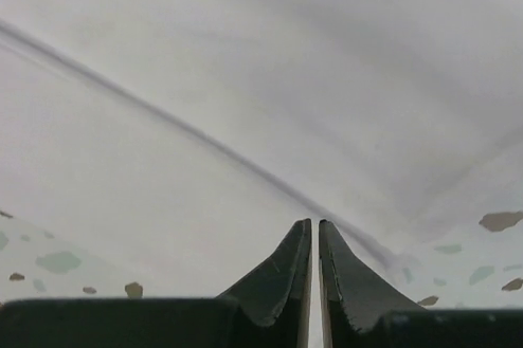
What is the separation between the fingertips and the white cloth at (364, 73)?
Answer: 2.8 in
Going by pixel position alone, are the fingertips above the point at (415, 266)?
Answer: yes
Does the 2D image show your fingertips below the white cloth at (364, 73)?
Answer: yes
